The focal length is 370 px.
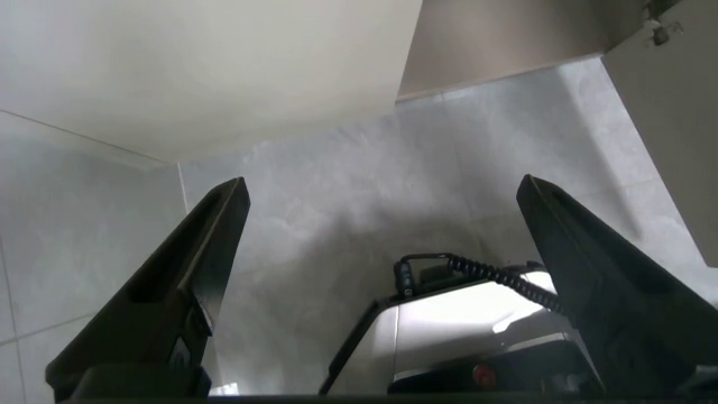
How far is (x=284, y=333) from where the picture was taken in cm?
72.4

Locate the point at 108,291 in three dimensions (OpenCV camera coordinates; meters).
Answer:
(-0.343, 0.113, 0.490)

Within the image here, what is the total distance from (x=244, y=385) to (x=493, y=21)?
0.839 m

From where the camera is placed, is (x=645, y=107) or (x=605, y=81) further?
(x=605, y=81)

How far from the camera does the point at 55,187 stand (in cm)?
43.6

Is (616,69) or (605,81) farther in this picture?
(605,81)

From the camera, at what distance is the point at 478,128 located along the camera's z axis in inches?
29.53

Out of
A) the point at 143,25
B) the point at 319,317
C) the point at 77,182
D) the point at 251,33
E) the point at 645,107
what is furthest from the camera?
the point at 319,317

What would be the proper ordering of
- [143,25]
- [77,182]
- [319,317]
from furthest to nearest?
[319,317] → [77,182] → [143,25]

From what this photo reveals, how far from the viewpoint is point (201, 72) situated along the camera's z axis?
342mm

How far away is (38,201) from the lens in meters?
0.410

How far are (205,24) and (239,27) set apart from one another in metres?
0.027

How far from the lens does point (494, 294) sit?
0.486 meters

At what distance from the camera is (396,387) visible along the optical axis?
0.510m

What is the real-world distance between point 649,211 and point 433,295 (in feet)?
1.853

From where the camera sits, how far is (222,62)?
0.335 meters

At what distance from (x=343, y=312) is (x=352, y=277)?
2.82 inches

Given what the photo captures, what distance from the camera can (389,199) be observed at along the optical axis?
0.745 meters

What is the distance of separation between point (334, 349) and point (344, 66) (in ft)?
1.778

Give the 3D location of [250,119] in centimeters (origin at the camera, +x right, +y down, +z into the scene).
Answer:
(-14.6, -12.3, 49.4)

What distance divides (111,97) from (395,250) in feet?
1.771

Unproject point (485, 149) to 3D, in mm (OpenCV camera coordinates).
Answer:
(265, -123, 749)
